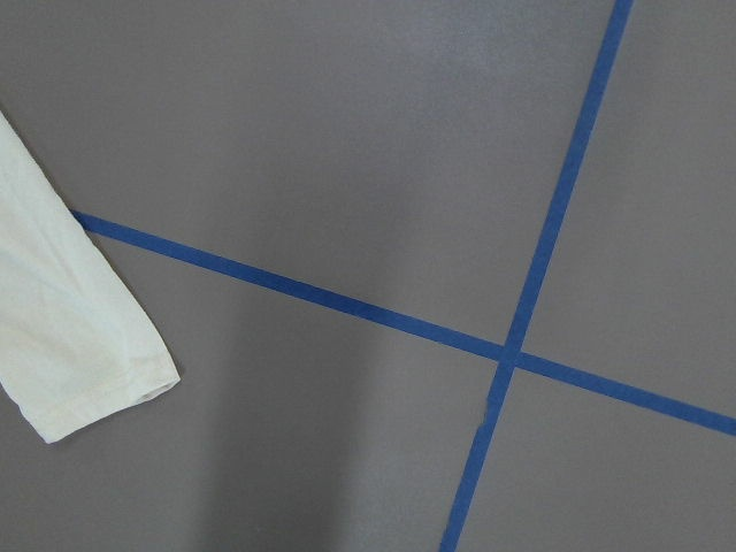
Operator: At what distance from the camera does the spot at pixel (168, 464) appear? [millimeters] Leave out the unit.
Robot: 338
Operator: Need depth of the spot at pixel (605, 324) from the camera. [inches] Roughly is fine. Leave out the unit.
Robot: 12
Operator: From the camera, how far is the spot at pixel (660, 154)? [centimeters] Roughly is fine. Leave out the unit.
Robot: 31
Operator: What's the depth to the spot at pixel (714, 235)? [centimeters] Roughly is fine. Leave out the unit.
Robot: 31
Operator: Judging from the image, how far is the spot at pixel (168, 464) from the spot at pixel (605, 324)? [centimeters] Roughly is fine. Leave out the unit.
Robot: 28
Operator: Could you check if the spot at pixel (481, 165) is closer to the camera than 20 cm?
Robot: No.
